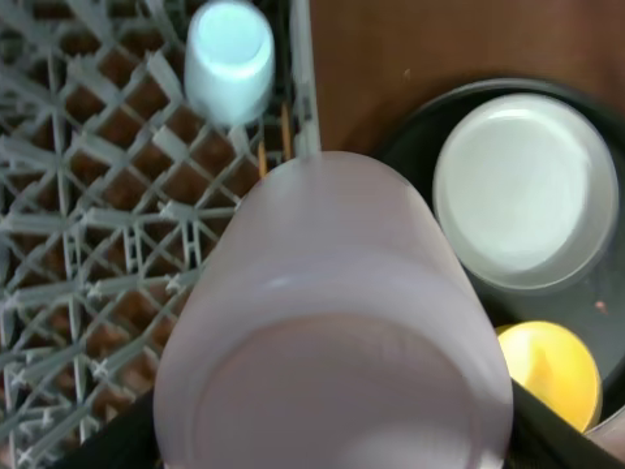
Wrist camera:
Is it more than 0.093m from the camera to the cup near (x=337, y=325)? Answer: No
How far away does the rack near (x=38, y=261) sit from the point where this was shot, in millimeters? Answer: 374
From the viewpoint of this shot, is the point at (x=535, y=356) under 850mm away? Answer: Yes
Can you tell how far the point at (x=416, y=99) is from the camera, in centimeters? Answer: 41.3
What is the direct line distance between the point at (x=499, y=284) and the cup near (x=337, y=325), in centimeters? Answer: 37.8
